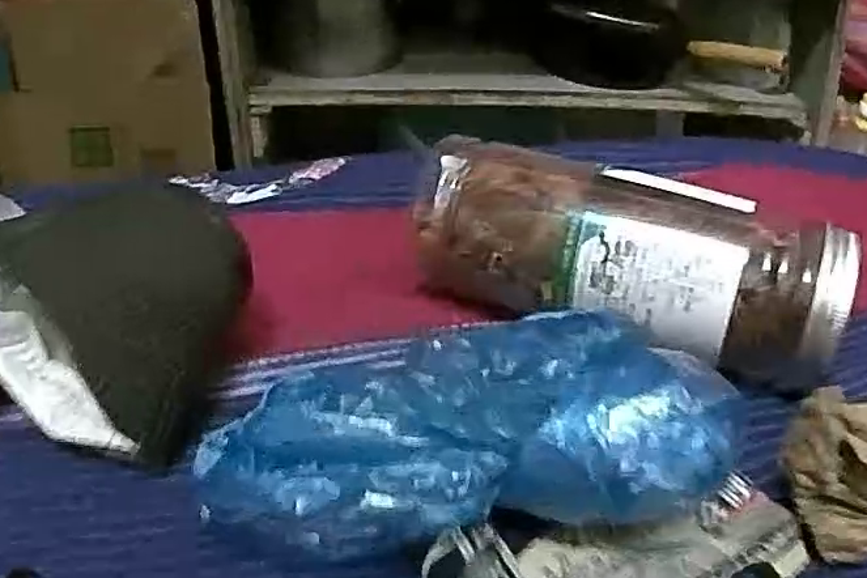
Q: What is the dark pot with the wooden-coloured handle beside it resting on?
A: The dark pot is resting on a shelf in the background.
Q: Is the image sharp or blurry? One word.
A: Blurry
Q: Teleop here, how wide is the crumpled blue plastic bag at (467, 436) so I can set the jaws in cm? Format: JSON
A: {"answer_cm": 4.6}
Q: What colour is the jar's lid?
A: The jar's lid is silver.
